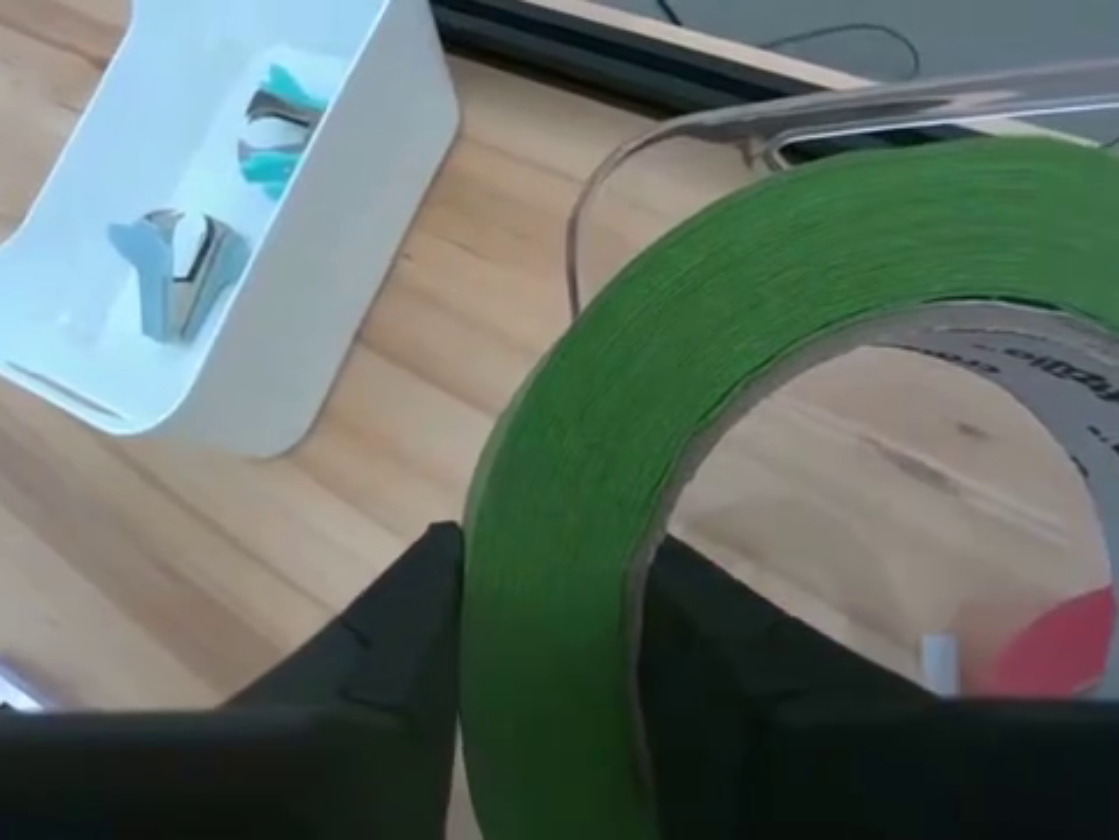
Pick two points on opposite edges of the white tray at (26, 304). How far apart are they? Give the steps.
Real size ≈ 14.2 cm
Opposite edges: (83, 118), (381, 278)
Size in the image = √((381 − 83)² + (278 − 118)²) = 338 px
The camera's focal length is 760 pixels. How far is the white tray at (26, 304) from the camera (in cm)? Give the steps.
Depth = focal length × real size / size in the image = 760 × 14.2 / 338 = 31.9 cm
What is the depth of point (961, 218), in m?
0.085
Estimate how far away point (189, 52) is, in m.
0.328
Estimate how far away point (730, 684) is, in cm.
6.6
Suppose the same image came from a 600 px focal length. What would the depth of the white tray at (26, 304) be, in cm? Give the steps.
Depth = focal length × real size / size in the image = 600 × 14.2 / 338 = 25.2 cm
